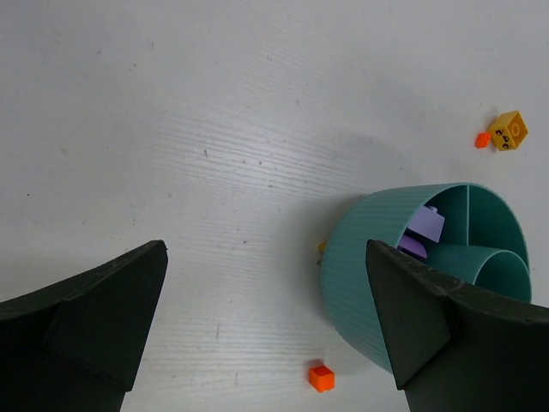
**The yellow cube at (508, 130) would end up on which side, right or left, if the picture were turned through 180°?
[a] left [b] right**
[a]

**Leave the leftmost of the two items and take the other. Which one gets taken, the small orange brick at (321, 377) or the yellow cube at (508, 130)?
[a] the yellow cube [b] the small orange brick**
[a]

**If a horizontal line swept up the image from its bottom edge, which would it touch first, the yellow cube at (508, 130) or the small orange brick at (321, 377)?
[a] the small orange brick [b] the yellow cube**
[a]

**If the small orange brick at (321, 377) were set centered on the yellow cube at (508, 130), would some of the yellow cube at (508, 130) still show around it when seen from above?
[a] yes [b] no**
[a]

